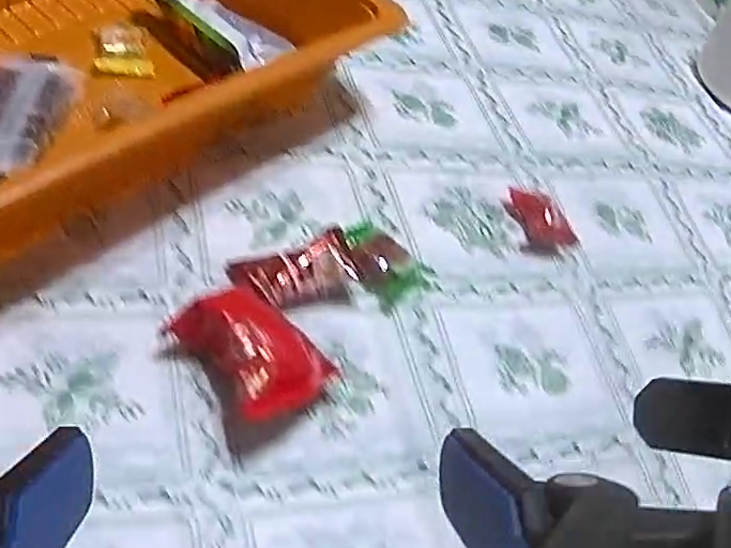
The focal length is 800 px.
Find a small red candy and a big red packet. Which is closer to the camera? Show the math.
Small red candy: pixel (543, 219), depth ~ 38.8 cm
Big red packet: pixel (259, 359), depth ~ 28.4 cm
Depths: 28.4 < 38.8
Answer: big red packet
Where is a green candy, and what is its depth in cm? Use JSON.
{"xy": [393, 262], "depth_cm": 34.8}
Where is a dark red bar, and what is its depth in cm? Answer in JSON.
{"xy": [297, 270], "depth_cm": 33.2}
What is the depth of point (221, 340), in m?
0.292
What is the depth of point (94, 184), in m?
0.328
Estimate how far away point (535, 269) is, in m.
0.385
